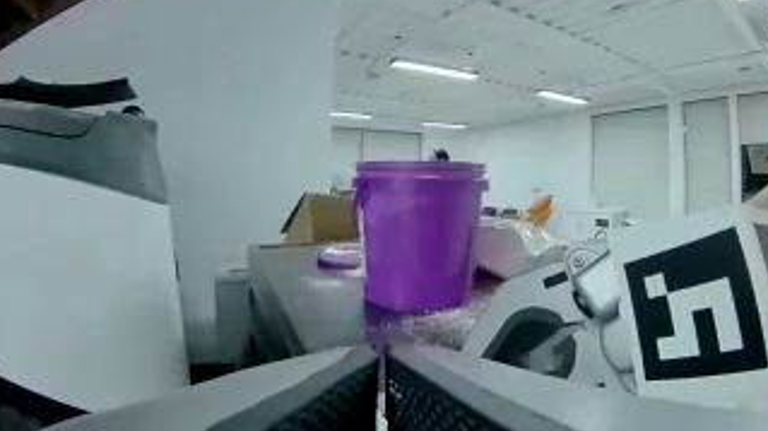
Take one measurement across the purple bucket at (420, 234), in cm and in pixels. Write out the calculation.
Actual size ≈ 12.8 cm
Edge pixels: (362, 237), (477, 237)
Size in the image = 477 - 362 = 115 px
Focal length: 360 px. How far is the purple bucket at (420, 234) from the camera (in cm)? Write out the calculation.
Depth = focal length × actual size / size in the image = 360 × 12.8 / 115 = 40.1 cm
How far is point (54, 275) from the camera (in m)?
0.271
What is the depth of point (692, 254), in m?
0.110
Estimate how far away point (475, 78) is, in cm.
447.9
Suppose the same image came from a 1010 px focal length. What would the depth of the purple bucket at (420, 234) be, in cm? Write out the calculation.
Depth = focal length × actual size / size in the image = 1010 × 12.8 / 115 = 112.4 cm
